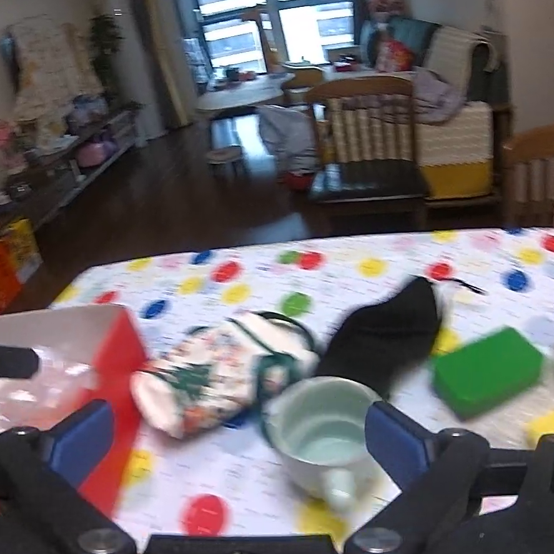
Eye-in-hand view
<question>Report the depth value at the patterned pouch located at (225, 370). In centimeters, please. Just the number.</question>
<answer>51.2</answer>
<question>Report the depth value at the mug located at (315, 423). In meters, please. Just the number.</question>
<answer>0.391</answer>
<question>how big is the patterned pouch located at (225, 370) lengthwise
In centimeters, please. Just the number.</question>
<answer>20.8</answer>
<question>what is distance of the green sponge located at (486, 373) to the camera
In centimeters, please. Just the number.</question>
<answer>38.5</answer>
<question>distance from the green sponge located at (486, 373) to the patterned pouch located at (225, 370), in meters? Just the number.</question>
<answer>0.274</answer>
